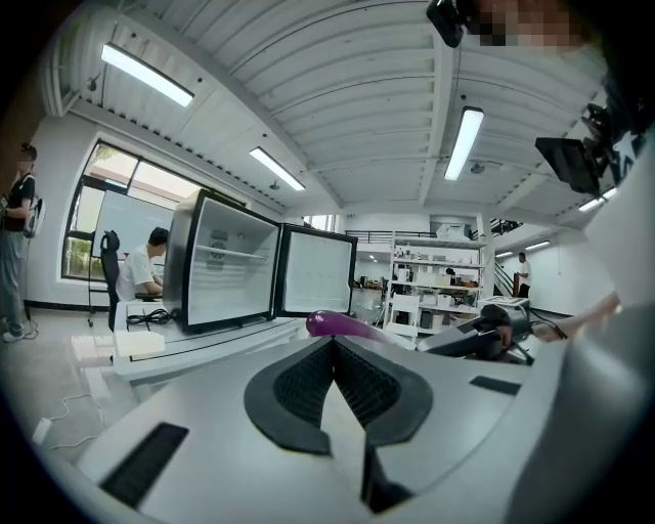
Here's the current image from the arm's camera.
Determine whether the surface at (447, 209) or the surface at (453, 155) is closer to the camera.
The surface at (453, 155), it seems.
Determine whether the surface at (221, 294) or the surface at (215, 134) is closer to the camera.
The surface at (221, 294), it seems.
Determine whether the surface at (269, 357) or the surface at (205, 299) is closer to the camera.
The surface at (269, 357), it seems.
